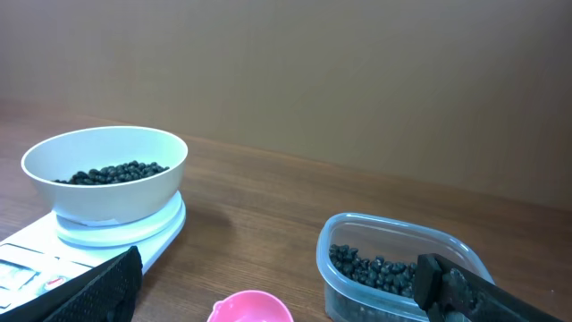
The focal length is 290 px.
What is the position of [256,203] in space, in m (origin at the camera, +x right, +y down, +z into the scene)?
(-0.043, 0.068, 0.460)

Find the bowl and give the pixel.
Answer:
(106, 182)

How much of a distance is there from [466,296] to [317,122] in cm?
53.5

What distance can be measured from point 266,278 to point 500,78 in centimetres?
50.3

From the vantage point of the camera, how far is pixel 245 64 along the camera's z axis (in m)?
0.58

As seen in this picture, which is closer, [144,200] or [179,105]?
[144,200]

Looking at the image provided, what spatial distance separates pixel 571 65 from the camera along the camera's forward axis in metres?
0.46

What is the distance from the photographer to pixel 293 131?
0.61 m

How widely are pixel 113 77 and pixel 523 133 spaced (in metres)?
0.85

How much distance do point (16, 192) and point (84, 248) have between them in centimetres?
20.8

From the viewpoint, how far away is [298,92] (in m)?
0.58

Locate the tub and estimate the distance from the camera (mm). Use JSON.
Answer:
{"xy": [358, 227], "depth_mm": 331}

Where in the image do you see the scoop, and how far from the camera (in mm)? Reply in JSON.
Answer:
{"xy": [252, 308], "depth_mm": 251}

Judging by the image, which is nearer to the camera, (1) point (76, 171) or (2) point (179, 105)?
(1) point (76, 171)

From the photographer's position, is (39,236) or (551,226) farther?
(551,226)

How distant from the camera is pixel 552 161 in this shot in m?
0.52

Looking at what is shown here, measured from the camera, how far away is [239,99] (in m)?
0.61

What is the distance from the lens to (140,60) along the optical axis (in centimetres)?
63.1

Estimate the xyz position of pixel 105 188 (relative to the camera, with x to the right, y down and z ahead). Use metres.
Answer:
(-0.169, 0.026, 0.272)

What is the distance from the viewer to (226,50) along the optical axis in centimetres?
57.8
